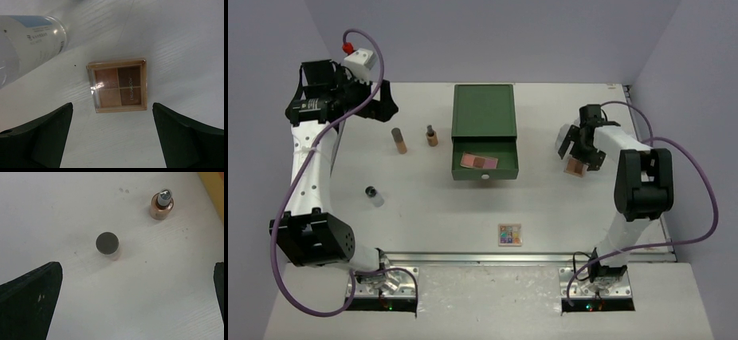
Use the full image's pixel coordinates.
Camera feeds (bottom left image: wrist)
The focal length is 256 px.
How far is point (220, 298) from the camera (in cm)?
13.9
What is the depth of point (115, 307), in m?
0.434
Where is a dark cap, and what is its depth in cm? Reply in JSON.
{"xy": [107, 243], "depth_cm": 33.3}
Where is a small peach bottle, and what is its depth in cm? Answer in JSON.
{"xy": [161, 204], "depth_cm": 38.5}
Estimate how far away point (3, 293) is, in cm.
9.5
